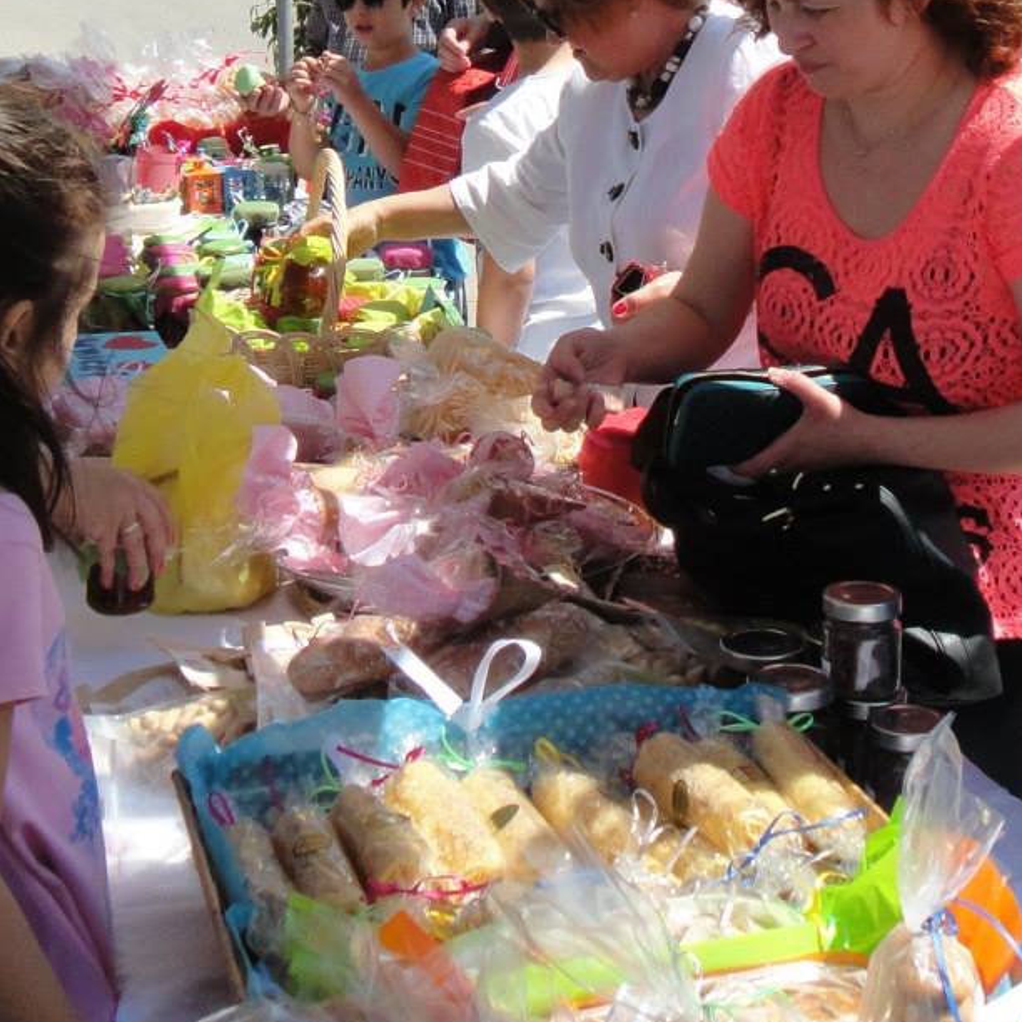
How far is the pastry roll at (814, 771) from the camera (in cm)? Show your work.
Edges: (762, 722), (870, 830)
Physical span ≈ 14.3 cm
Span in the image = √((870 − 762)² + (830 − 722)²) = 153 px
Focal length ≈ 1650 px
Depth = focal length × physical span / span in the image = 1650 × 14.3 / 153 = 154.2 cm
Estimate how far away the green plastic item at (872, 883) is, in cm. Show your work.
Edges: (898, 811), (828, 955)
Physical span ≈ 13.0 cm
Span in the image = √((898 − 828)² + (955 − 811)²) = 160 px
Depth = focal length × physical span / span in the image = 1650 × 13.0 / 160 = 134.1 cm
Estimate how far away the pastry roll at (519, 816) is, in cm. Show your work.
Edges: (487, 764), (540, 877)
Physical span ≈ 11.7 cm
Span in the image = √((540 − 487)² + (877 − 764)²) = 125 px
Depth = focal length × physical span / span in the image = 1650 × 11.7 / 125 = 154.4 cm
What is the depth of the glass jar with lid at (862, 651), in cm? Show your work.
Edges: (861, 580), (861, 706)
Physical span ≈ 12.3 cm
Span in the image = 706 − 580 = 126 px
Depth = focal length × physical span / span in the image = 1650 × 12.3 / 126 = 161.1 cm
